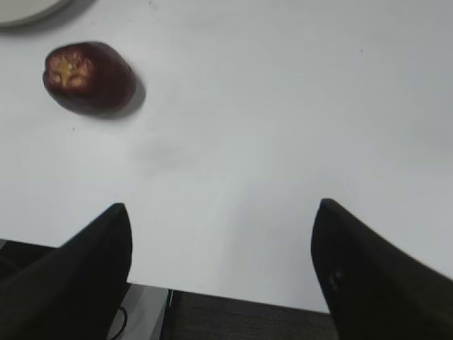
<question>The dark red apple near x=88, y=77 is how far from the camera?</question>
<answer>11.0in</answer>
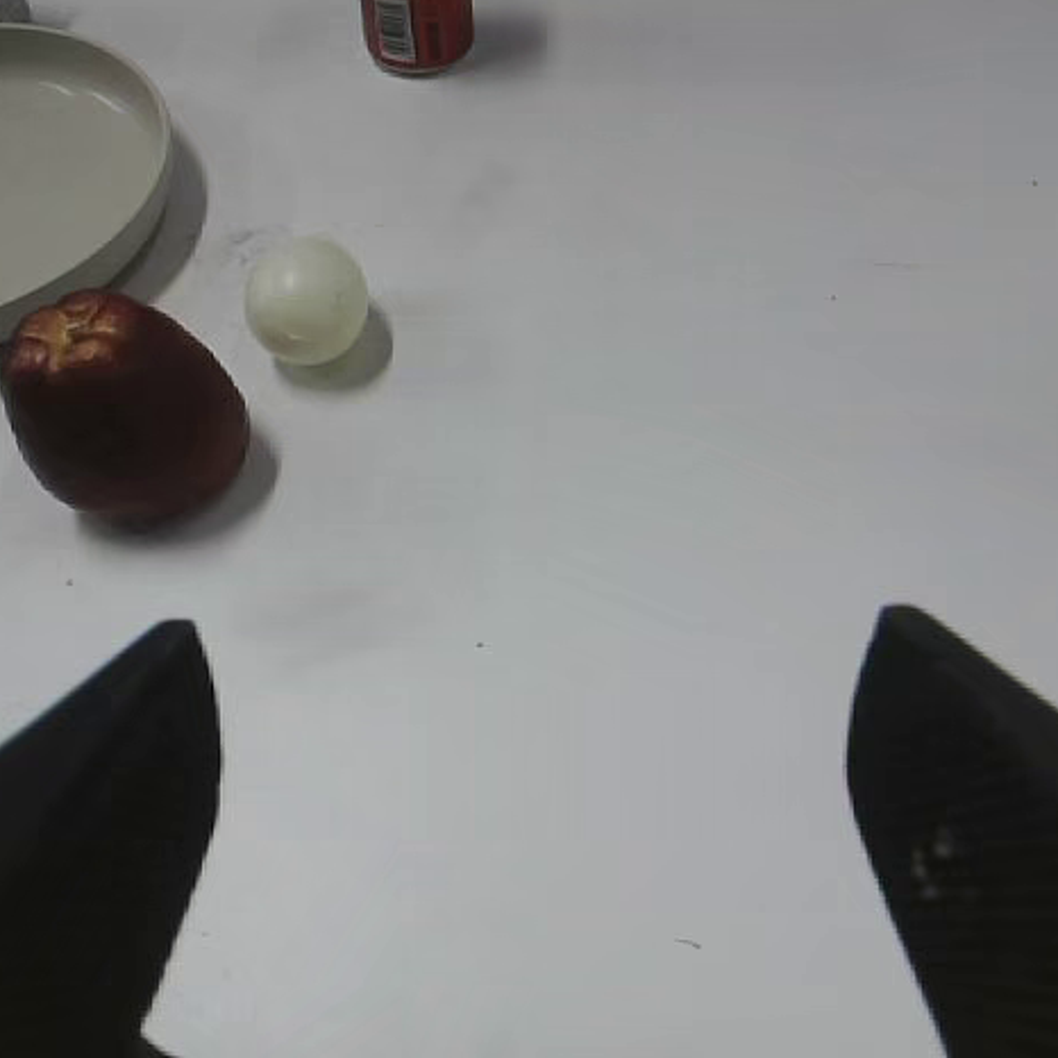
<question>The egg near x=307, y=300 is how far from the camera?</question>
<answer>15.9in</answer>
